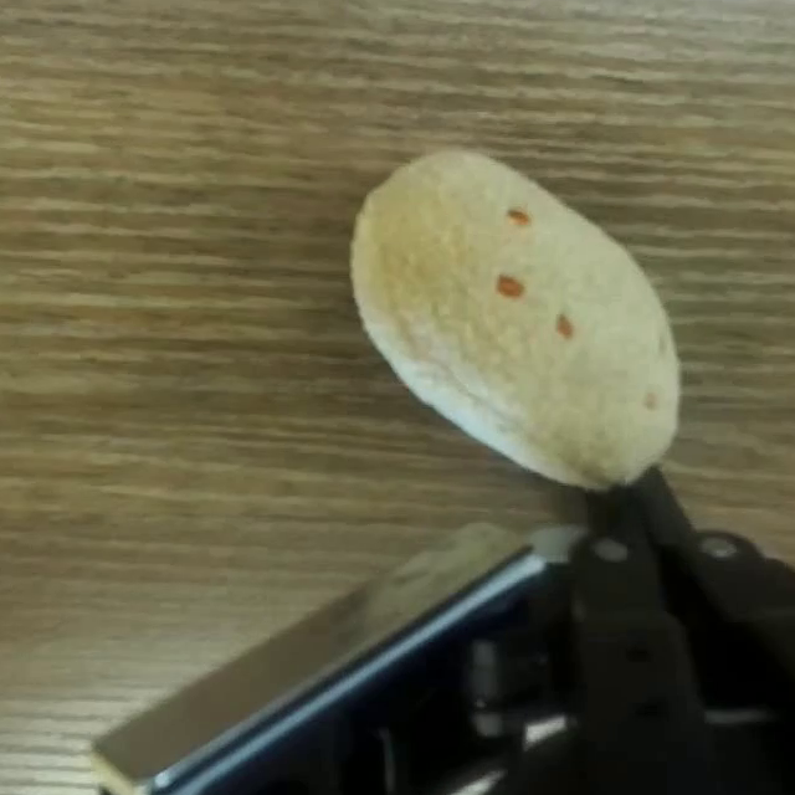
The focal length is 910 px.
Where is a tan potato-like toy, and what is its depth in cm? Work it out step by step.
Position in the image: (509, 306)
Opposite edges: (363, 210), (674, 430)
Apparent size = √((674 - 363)² + (430 - 210)²) = 381 px
Actual size ≈ 6.0 cm
Depth = focal length · actual size / apparent size = 910 · 6.0 / 381 = 14.3 cm
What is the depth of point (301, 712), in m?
0.093
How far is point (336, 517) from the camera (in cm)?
17.2
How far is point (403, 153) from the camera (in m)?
0.152
